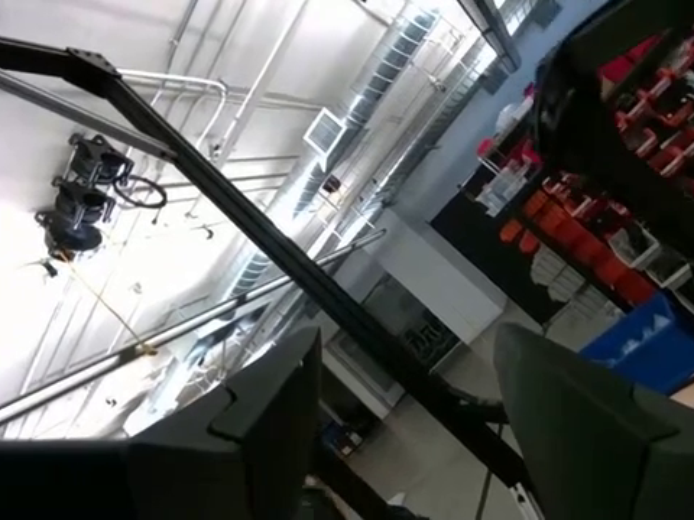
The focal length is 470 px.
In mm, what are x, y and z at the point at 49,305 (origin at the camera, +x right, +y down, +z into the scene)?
(-1965, 302, 3122)

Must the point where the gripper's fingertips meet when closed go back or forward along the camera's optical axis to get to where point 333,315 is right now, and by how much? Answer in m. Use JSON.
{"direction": "forward", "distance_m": 0.589}

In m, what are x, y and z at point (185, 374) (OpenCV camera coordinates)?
(-1.665, 1.190, 4.858)

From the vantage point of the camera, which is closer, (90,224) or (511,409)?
(511,409)

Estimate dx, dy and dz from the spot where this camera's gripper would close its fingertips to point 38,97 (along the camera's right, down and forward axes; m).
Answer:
(-0.428, -0.237, 0.525)

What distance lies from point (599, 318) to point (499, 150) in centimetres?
225.5

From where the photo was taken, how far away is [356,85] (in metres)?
3.98

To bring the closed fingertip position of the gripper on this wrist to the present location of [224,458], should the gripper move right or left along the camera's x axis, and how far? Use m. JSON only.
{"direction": "left", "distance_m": 0.027}

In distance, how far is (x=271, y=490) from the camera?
0.07 m

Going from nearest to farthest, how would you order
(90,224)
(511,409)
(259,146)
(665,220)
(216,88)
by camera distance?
(511,409)
(665,220)
(90,224)
(216,88)
(259,146)

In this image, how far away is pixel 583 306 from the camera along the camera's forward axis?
2622 mm

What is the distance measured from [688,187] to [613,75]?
556 mm

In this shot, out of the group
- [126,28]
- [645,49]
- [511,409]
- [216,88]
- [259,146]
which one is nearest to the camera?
[511,409]

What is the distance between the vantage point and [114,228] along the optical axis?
122.69 inches

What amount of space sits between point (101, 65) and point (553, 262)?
7.954 ft

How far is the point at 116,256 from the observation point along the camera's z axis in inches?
130.21

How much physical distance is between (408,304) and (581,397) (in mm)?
5332

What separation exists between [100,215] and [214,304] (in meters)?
2.16

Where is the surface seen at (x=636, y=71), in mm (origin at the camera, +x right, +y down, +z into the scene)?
(1173, -764, 1840)

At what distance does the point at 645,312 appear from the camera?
2.15m

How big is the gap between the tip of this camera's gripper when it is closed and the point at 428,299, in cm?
526.4

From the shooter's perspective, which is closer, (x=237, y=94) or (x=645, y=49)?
(x=645, y=49)

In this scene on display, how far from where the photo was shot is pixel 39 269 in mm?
2864

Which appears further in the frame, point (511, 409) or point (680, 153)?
point (680, 153)

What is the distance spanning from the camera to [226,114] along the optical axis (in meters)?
3.35

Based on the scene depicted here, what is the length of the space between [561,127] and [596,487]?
50.6 cm

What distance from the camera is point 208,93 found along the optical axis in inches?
121.18
